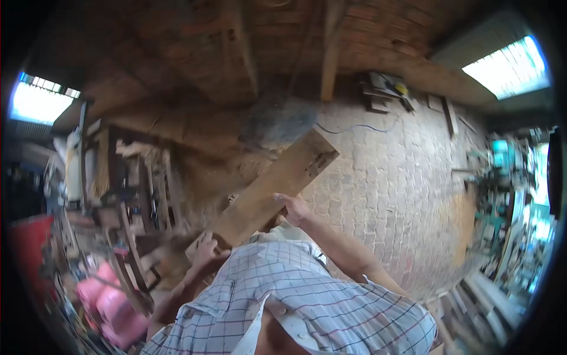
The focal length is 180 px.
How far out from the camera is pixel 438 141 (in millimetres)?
1445

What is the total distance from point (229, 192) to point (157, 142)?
68.4cm

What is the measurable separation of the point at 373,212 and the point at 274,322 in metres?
1.48

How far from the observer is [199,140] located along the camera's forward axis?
50.98 inches

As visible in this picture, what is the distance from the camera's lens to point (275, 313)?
0.693ft

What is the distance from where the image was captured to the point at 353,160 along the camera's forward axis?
55.43 inches

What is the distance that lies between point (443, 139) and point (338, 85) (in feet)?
4.70

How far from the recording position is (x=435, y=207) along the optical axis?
1.46 meters

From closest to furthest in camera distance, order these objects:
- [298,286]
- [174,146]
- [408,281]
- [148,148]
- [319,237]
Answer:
[298,286] → [319,237] → [148,148] → [174,146] → [408,281]

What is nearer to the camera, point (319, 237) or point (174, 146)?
point (319, 237)

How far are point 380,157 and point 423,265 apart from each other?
1511 millimetres

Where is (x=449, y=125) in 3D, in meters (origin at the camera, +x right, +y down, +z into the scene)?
(1.909, -0.561, 1.397)

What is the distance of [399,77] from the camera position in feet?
3.87

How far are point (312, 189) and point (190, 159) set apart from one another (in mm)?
999

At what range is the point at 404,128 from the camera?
4.651 feet

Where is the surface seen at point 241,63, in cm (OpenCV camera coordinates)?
(-21.5, -55.7, 77.8)

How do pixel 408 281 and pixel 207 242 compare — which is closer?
pixel 207 242

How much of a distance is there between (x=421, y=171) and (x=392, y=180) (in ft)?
1.35

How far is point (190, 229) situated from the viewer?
1.32 meters

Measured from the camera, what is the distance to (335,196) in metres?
1.40

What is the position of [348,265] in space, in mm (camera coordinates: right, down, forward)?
(164, 233, 403)

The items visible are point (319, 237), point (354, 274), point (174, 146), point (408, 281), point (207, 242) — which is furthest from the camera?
point (408, 281)

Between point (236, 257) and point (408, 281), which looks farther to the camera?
point (408, 281)
